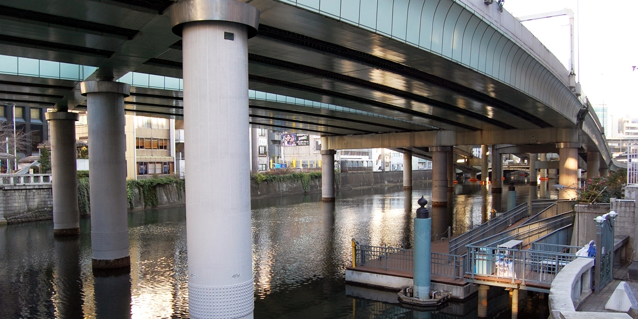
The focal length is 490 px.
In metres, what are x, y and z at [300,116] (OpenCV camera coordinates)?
(-1.46, -3.30, 37.97)

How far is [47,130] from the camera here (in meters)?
62.2

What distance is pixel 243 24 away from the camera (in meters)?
10.4

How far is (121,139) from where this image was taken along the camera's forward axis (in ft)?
63.6

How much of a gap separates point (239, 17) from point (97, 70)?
415 inches

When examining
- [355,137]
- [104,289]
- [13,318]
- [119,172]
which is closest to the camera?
[13,318]

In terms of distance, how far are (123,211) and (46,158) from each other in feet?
84.3

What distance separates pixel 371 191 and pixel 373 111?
134 feet

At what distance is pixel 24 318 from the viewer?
13336 millimetres

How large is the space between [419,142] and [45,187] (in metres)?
33.3

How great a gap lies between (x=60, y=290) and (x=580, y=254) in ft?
51.4

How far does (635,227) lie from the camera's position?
13656 mm

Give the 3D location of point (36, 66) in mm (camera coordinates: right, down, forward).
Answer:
(-11337, -3717, 19703)

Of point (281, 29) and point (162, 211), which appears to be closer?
point (281, 29)

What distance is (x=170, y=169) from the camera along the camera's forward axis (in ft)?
194

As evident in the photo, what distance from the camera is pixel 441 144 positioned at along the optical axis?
4725 centimetres

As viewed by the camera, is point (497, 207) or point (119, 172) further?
point (497, 207)

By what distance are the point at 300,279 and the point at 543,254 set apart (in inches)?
314

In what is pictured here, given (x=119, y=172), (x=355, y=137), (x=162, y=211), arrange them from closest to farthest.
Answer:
(x=119, y=172) → (x=162, y=211) → (x=355, y=137)

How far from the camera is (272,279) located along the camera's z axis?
17281mm

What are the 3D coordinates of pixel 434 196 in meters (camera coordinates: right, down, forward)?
(11.18, 3.63, 47.62)

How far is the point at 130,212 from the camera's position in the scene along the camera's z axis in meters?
41.1

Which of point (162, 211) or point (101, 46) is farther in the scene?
point (162, 211)
